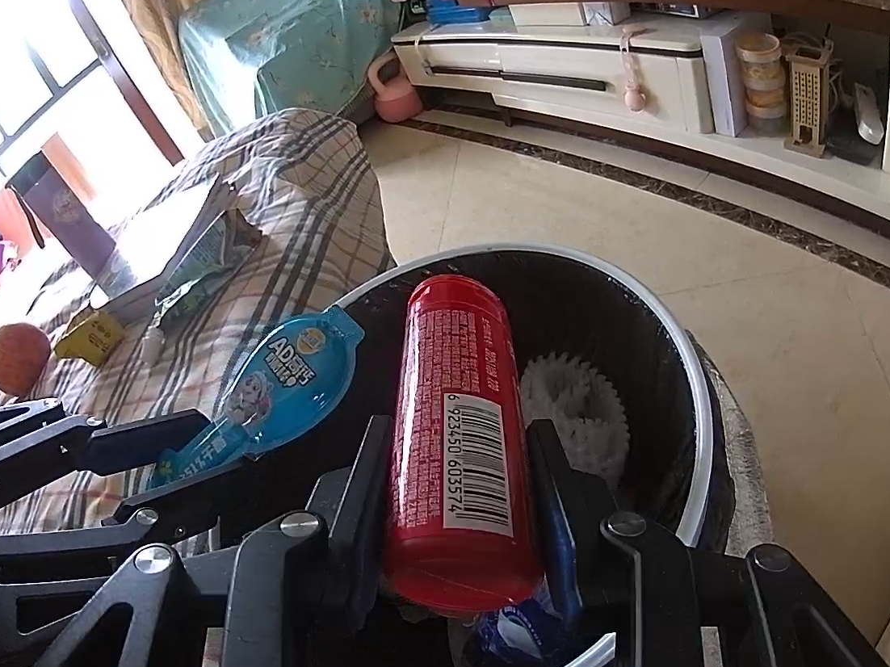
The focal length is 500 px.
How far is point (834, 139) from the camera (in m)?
0.701
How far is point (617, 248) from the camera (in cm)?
92.3
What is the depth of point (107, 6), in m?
1.677
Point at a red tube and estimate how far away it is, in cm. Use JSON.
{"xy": [459, 435], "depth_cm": 10.0}
